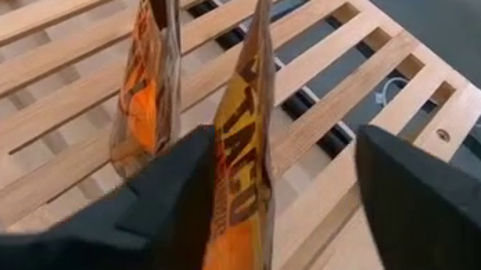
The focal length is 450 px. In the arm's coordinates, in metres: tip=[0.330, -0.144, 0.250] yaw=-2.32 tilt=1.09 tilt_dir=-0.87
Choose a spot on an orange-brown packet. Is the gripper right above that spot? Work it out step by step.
Orange-brown packet: at (243, 133)
Going straight down, the gripper lands at: (220, 263)
Gap right in the image: about -0.013 m (measured in the arm's xy plane; from this camera angle, the point appears right of the landing spot)
Gap up in the image: about 0.000 m
Image right, in the arm's axes = (cos(yaw), sin(yaw)) = (cos(-2.32), sin(-2.32)) = (-0.681, -0.732)
Image up, in the arm's axes = (-sin(yaw), cos(yaw)) = (0.732, -0.681)
Move = gap right * image right + gap up * image up = -0.013 * (-0.681, -0.732) + 0.000 * (0.732, -0.681) = (0.009, 0.010) m
New position = tip + move = (0.330, -0.144) + (0.009, 0.010) = (0.339, -0.134) m
Length of the move = sqrt(0.009^2 + 0.010^2) = 0.013 m
Lined up (within 0.02 m)? 0.013 < 0.02, so yes
